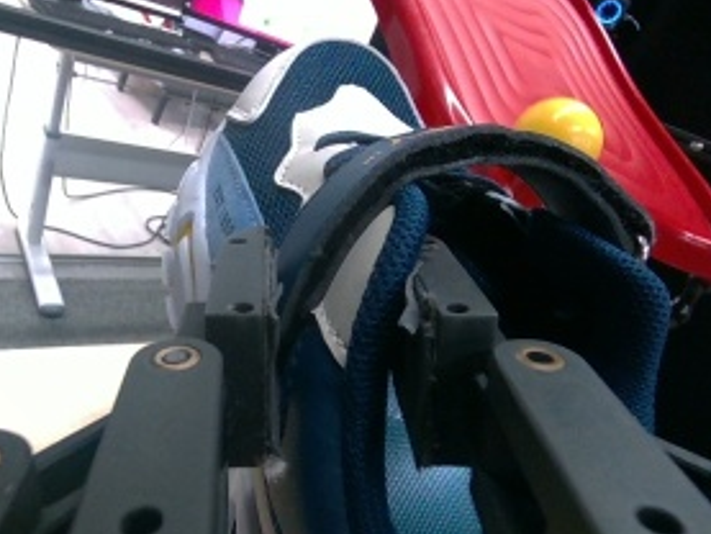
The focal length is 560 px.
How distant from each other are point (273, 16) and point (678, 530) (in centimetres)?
196.7

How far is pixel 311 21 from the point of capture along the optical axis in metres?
1.894

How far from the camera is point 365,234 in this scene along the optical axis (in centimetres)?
9.8

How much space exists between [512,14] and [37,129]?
5.346 feet

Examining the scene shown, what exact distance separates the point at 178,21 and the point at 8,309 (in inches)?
38.10

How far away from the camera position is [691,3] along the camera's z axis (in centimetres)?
146.5

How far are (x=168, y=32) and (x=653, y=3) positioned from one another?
4.199ft

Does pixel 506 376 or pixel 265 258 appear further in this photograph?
pixel 265 258

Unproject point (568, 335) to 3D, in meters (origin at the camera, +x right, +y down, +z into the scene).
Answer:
(0.046, 0.015, 0.126)

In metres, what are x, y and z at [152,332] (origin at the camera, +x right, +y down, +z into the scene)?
(-0.602, 0.194, 1.591)

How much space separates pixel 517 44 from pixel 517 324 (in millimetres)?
320

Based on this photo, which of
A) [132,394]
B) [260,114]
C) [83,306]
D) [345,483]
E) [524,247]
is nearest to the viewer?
[132,394]

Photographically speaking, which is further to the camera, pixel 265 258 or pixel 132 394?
pixel 265 258

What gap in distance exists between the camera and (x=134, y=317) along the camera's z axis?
1618 mm

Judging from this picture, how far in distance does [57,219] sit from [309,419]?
82.55 inches

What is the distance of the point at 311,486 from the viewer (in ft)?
0.300

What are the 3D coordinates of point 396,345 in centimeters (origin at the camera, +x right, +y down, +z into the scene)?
(0.7, 1.3, 9.5)

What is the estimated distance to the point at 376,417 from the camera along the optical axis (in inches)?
3.64

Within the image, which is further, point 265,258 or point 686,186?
point 686,186

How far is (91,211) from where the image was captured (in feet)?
6.698

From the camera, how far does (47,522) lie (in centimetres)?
5.7

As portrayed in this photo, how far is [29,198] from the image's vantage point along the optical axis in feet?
5.509

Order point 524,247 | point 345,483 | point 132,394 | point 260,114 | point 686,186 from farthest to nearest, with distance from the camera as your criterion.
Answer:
point 686,186, point 260,114, point 524,247, point 345,483, point 132,394
